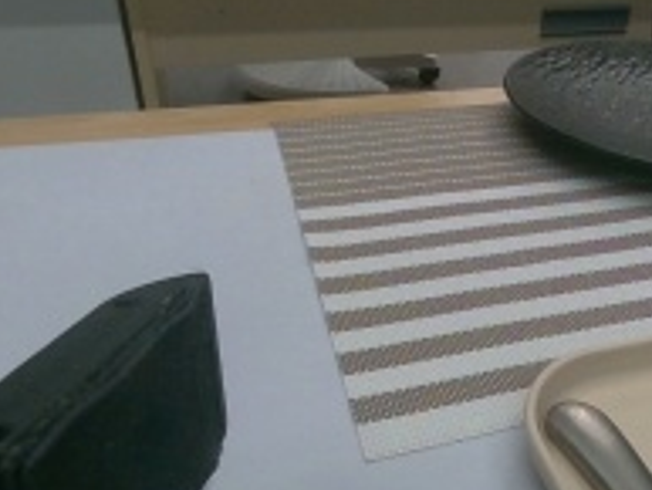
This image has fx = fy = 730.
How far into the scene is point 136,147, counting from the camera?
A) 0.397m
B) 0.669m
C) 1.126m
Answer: A
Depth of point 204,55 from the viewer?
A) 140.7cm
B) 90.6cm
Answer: A
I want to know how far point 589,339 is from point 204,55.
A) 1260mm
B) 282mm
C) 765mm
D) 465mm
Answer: A
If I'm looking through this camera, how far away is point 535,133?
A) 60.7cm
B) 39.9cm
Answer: B
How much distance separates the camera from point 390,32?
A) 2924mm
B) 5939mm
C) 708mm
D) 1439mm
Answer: D
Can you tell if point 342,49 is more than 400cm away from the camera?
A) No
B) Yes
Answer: A
